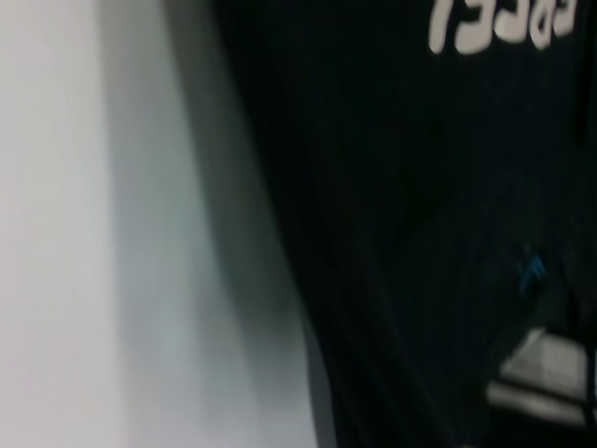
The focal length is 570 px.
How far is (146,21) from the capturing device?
0.16 m

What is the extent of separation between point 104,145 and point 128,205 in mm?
19

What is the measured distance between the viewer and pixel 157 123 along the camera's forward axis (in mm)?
170

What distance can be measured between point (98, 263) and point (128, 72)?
0.06 metres

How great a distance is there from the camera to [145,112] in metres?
0.17

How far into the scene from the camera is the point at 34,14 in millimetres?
143

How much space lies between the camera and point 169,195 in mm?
175

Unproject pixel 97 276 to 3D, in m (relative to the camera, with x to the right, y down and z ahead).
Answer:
(-0.055, 0.014, 0.160)

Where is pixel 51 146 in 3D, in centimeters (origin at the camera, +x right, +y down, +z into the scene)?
(-6.2, -2.1, 14.8)

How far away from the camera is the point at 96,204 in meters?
0.16

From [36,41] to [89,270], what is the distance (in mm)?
61

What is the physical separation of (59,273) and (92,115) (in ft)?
0.14

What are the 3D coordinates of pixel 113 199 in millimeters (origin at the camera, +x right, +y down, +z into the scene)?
(-51, -8, 162)

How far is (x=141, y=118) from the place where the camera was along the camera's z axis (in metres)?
0.17

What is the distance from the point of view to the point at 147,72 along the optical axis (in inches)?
6.53

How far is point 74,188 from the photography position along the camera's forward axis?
0.15 m
